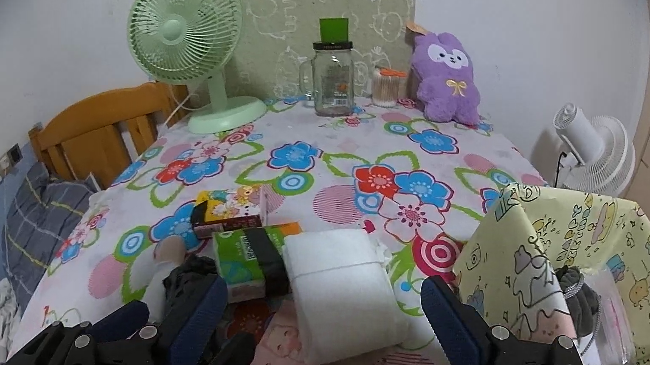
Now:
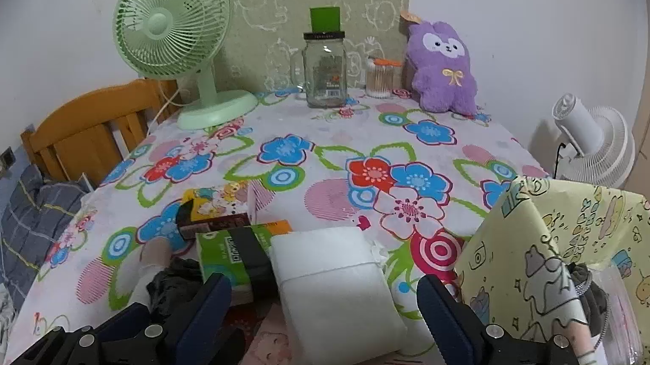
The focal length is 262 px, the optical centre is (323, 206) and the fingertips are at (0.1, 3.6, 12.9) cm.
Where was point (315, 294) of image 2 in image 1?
[324, 290]
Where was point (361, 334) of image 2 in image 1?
[365, 326]
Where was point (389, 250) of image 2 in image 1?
[392, 252]
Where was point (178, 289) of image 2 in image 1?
[195, 283]
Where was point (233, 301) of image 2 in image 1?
[247, 296]
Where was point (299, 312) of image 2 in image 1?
[309, 305]
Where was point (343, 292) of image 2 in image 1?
[349, 289]
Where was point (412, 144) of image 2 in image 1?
[416, 153]
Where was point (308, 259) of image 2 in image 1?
[317, 258]
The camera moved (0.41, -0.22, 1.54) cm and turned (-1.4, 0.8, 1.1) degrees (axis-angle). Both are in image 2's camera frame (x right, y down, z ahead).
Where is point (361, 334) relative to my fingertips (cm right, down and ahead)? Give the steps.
Same point in image 1: (365, 326)
Lens distortion: small
Without the rotation = (365, 326) rotated by (1.4, -0.8, -1.1) degrees = (363, 317)
Parallax in y = 317 - 334 = -17 px
Pixels from centre = 317 - 206 = 111 px
Depth = (focal length * move down - pixels from centre * move ahead) / parallax = (262 * (-0.22) - 111 * 1.54) / (-17) = (-57.64 - 170.94) / (-17) = -228.58 / (-17) = 13.4 cm
Right of the camera ≈ 2.1 cm
Down from the camera ≈ 7.2 cm
From the fingertips = (right, down, depth) - fingertips = (2.1, 7.2, 13.4) - (0.1, 3.6, 12.9) = (2.0, 3.6, 0.5) cm
Between the fingers? no
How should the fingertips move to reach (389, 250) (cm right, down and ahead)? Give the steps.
Same point in image 1: (392, 252)
Lens distortion: small
Without the rotation = (392, 252) rotated by (1.4, -0.8, -1.1) degrees = (389, 244)
Parallax in y = 244 - 250 = -6 px, too small to triangulate
Depth ≈ 20.7 cm
Right of the camera ≈ 5.4 cm
Down from the camera ≈ 3.6 cm
From the fingertips = (right, down, depth) - fingertips = (5.4, 3.6, 20.7) - (0.1, 3.6, 12.9) = (5.3, 0.0, 7.8) cm
Between the fingers? no
